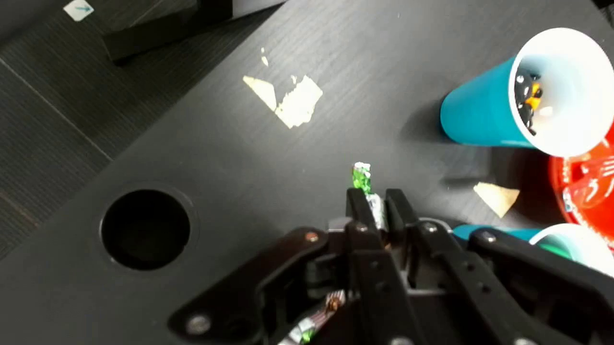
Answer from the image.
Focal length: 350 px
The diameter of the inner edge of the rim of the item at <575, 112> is 3.5 in.
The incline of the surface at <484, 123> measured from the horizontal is 80°.
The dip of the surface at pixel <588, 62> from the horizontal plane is 78°.
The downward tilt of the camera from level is 77°.
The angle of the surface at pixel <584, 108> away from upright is 14°.
